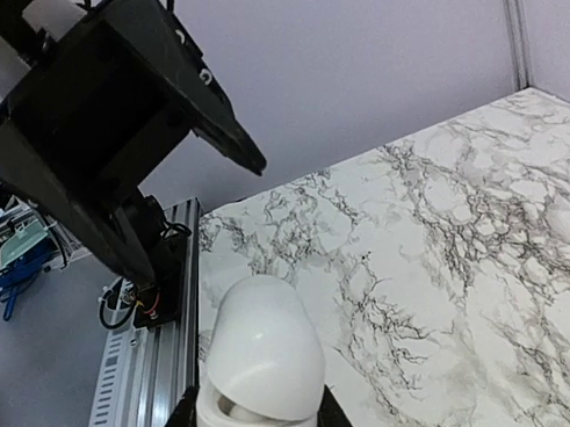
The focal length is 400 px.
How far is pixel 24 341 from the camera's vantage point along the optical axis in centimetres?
54.2

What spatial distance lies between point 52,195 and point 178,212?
2.058 feet

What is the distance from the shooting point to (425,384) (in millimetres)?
313

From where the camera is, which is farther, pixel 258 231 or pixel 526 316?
pixel 258 231

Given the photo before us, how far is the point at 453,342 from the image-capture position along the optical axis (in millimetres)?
336

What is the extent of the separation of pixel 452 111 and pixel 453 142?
171 millimetres

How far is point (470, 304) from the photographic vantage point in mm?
363

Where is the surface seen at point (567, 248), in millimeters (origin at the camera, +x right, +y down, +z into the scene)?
(310, 41, 365)

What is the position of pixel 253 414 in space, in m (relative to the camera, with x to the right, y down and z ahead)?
(-0.005, 0.035, 0.064)

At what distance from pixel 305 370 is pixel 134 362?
447mm

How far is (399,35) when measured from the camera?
65.4 centimetres

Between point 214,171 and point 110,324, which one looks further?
point 214,171

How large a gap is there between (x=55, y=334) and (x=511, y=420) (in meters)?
0.606

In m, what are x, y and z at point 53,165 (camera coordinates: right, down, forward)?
(-0.079, -0.016, 0.122)

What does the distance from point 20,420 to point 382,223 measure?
55.3cm

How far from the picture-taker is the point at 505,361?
0.299m

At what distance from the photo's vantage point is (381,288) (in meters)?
0.425

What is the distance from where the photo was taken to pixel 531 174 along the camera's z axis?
48.2 centimetres

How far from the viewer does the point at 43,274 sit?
27.96 inches

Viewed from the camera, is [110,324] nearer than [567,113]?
Yes

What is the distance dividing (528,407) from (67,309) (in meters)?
0.643

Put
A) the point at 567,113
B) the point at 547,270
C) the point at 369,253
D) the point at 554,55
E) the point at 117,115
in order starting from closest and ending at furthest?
the point at 117,115
the point at 547,270
the point at 369,253
the point at 567,113
the point at 554,55

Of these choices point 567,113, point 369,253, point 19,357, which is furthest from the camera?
point 567,113
